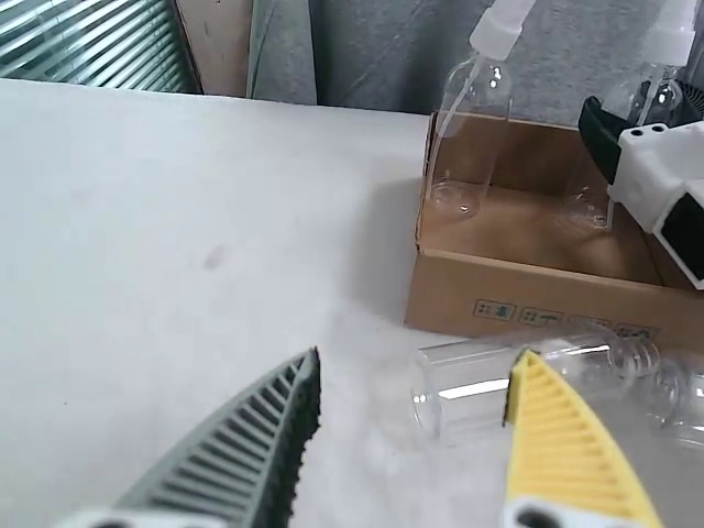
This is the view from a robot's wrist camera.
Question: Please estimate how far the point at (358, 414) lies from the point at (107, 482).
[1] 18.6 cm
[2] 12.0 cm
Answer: 2

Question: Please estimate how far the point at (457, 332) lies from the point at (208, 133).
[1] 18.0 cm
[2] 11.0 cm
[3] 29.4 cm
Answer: 3

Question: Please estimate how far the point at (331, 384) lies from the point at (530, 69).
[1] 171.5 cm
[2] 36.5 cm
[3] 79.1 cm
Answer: 2

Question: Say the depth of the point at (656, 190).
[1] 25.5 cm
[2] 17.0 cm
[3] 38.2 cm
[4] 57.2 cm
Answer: 1

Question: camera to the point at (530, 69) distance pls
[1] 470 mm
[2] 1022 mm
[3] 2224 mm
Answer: 1

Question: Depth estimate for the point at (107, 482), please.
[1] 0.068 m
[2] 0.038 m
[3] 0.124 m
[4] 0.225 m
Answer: 4

